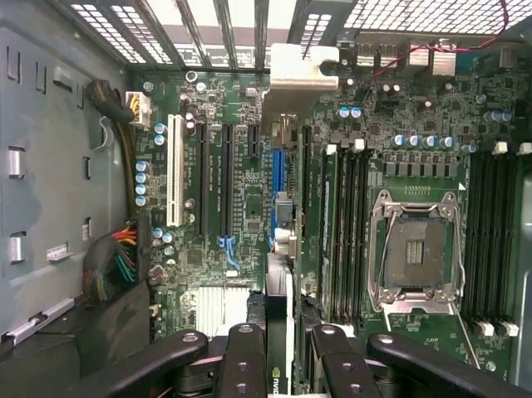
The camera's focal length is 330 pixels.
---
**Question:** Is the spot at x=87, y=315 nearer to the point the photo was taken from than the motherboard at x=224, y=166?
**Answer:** yes

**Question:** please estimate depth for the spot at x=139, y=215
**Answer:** around 26 centimeters

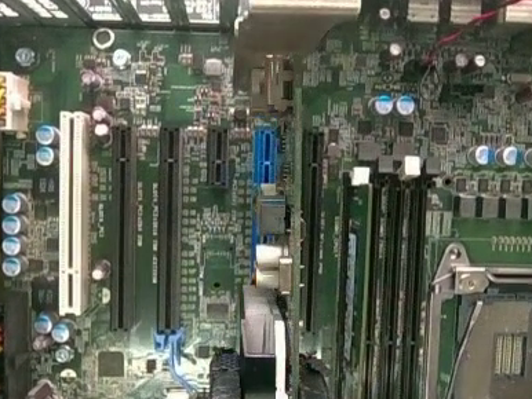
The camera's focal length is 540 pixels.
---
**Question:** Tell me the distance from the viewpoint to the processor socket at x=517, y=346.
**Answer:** around 25 centimeters

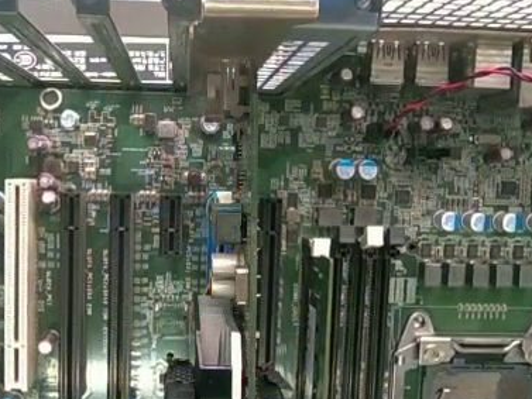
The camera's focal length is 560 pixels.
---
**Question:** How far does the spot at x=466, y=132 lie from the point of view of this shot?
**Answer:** around 25 centimeters

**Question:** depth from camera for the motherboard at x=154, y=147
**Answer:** around 23 centimeters

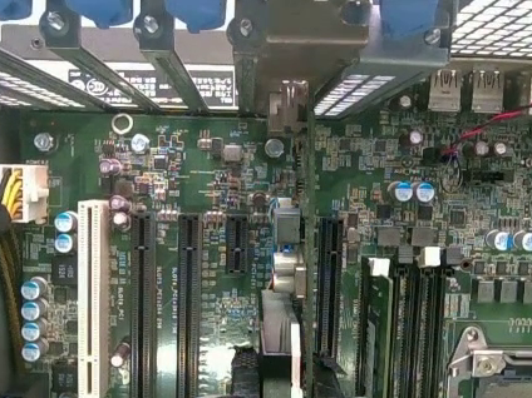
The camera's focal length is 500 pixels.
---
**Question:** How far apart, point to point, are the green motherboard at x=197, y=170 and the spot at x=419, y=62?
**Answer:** around 13 centimeters

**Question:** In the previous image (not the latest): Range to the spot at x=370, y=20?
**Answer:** around 13 centimeters

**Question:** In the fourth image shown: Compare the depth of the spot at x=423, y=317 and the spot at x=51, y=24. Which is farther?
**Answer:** the spot at x=423, y=317

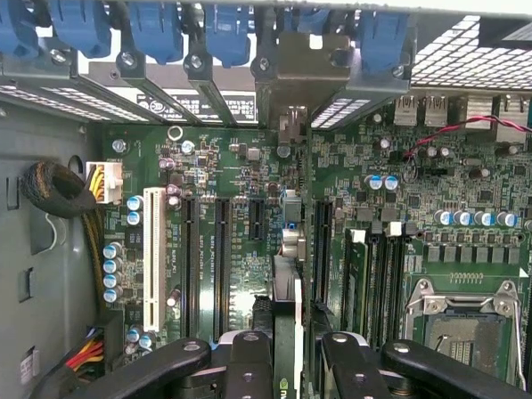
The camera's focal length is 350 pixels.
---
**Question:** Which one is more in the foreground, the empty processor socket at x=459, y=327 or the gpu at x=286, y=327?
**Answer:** the gpu

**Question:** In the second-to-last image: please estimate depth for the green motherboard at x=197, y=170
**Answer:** around 22 centimeters

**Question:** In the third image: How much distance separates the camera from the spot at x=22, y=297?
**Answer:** around 21 centimeters

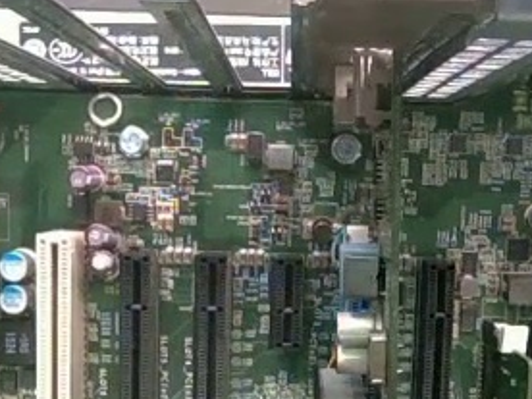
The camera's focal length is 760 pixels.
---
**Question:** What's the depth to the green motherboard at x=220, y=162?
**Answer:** around 21 centimeters

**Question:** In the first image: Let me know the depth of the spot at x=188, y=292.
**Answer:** around 27 centimeters

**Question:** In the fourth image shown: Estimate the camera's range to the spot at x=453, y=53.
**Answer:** around 18 centimeters

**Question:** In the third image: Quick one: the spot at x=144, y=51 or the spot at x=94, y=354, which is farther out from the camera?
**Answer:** the spot at x=94, y=354

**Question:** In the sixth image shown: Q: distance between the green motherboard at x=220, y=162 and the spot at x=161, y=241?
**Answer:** around 3 centimeters

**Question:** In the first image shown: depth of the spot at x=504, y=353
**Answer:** around 28 centimeters

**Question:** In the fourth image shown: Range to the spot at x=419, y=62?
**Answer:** around 11 centimeters

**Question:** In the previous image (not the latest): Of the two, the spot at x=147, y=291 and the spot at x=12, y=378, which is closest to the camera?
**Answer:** the spot at x=12, y=378

